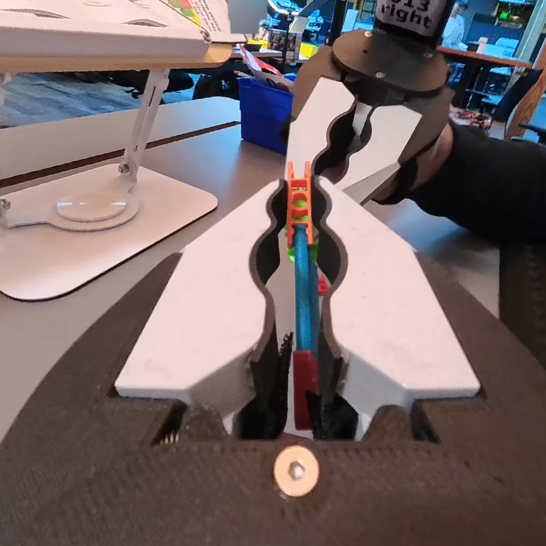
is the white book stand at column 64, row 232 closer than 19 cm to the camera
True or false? false
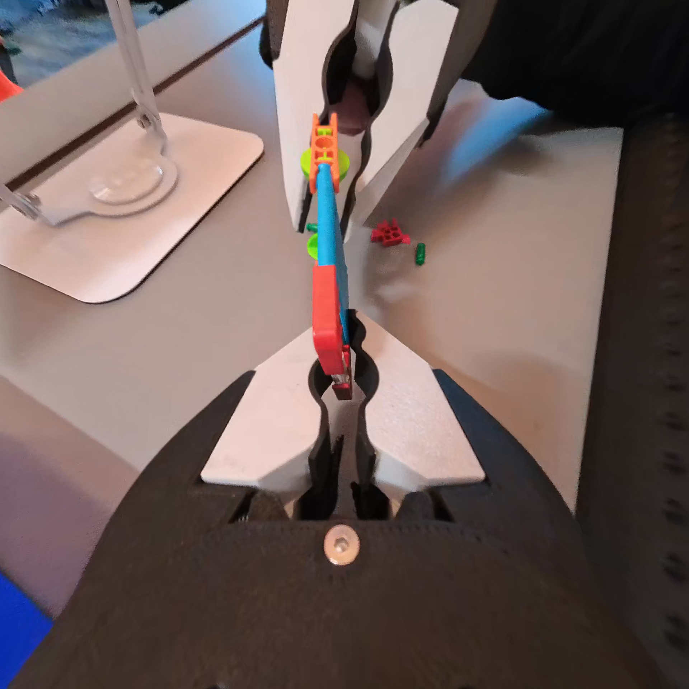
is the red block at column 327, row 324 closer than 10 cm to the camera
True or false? true
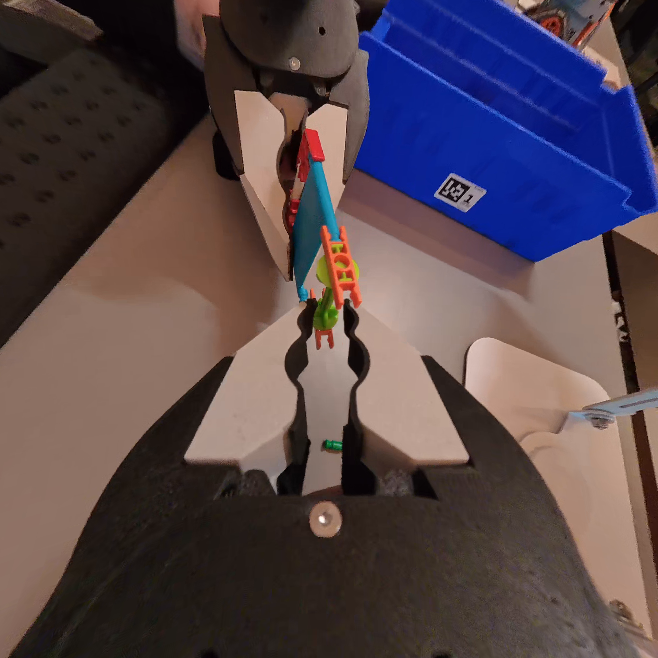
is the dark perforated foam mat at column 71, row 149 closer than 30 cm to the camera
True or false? true
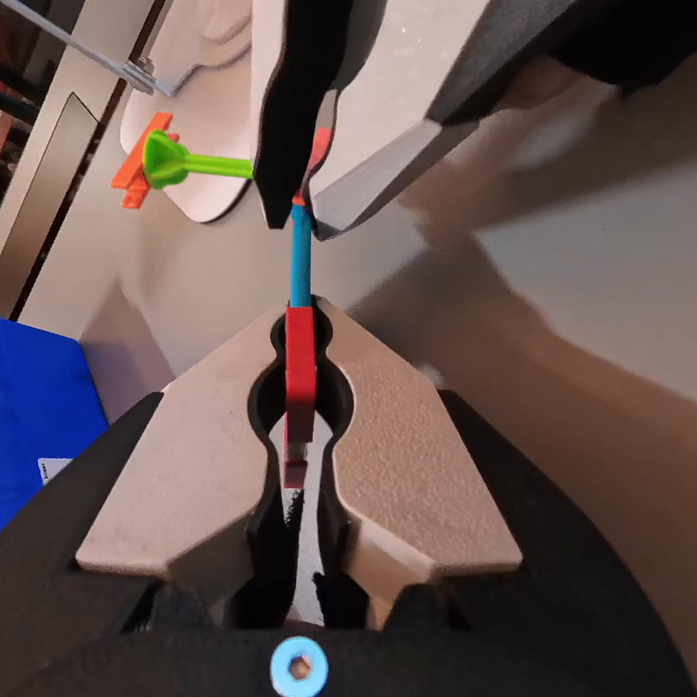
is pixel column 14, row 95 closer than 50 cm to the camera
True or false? false
